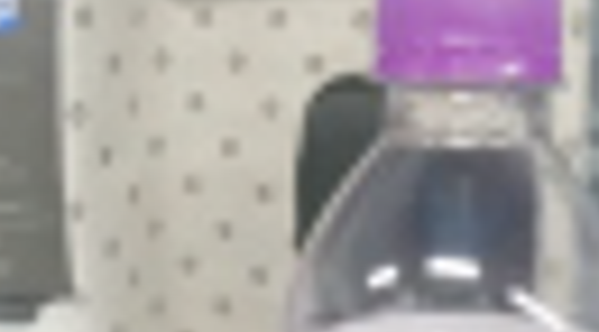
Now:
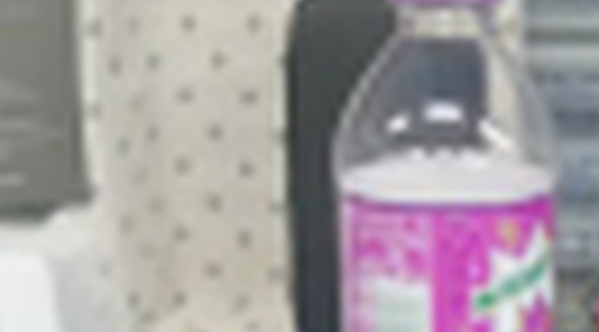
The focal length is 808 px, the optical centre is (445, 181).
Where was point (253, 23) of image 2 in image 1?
[270, 106]
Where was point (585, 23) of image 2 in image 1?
out of view
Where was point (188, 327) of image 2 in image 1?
out of view
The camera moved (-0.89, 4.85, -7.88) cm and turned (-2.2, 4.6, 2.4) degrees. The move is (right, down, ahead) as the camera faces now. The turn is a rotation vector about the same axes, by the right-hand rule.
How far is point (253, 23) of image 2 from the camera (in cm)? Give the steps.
Match in image 1: (270, 106)
Lens distortion: too large to triangulate
Depth by eye ≈ 49.5 cm
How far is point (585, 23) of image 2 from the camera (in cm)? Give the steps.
Match in image 1: out of view, so can't triangulate
Depth by eye ≈ 48.9 cm
